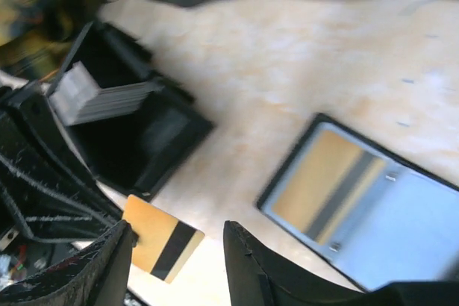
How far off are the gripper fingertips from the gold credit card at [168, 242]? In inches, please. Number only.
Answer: 2.9
